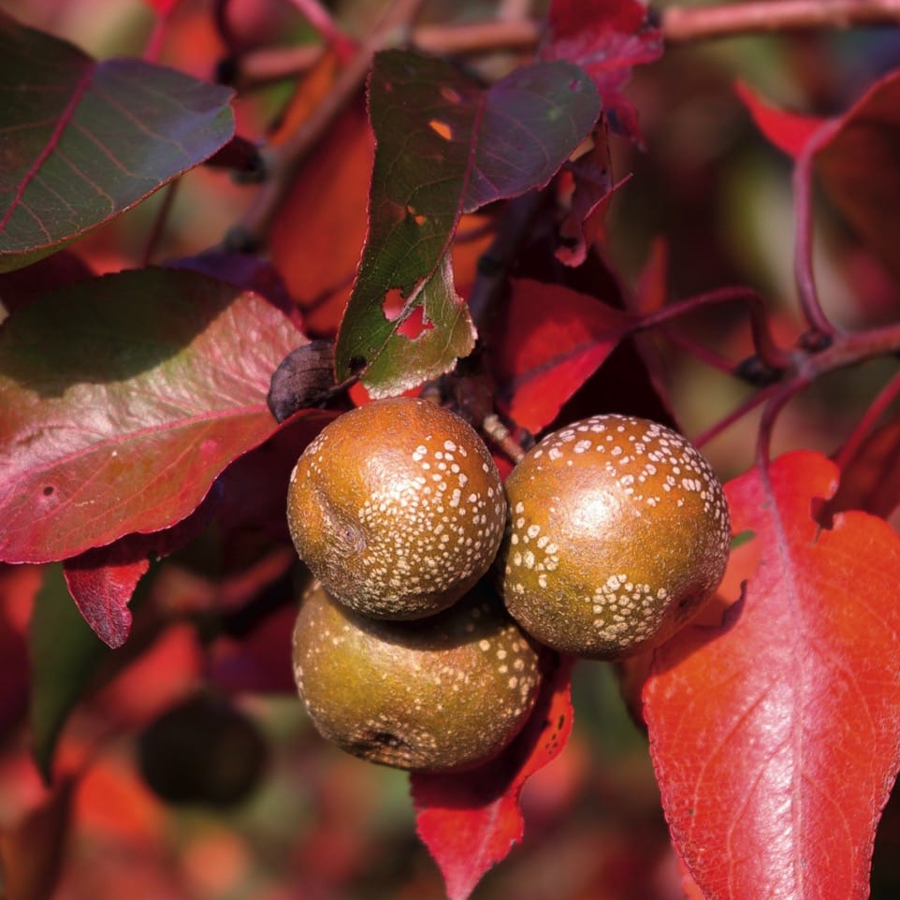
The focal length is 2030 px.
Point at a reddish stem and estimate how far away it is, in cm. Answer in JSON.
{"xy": [805, 240], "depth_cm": 21.2}
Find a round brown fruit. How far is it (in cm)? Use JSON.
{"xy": [416, 682], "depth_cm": 17.1}
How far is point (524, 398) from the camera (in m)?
0.184
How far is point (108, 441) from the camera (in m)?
0.179
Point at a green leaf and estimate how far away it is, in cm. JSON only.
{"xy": [431, 196], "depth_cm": 16.9}
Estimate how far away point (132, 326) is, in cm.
18.2
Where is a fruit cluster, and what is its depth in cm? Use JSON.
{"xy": [486, 571], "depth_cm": 17.0}
